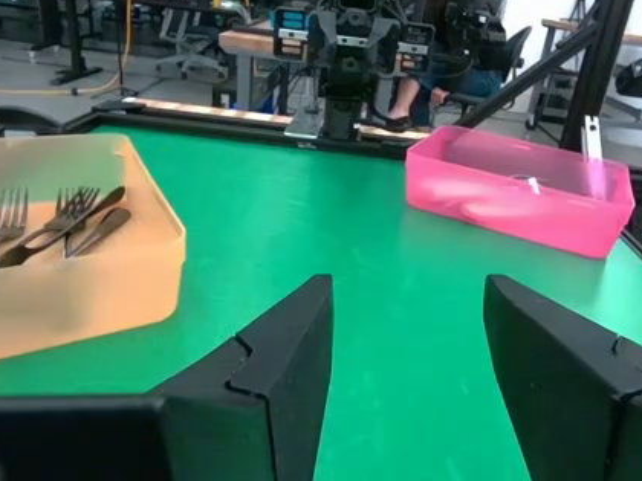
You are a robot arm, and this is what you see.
the dark grey fork at (8,231) left or right of hand = left
forward gap from the jaw tips along the gripper's axis to the dark grey fork at (8,231) (inches) = 11.5
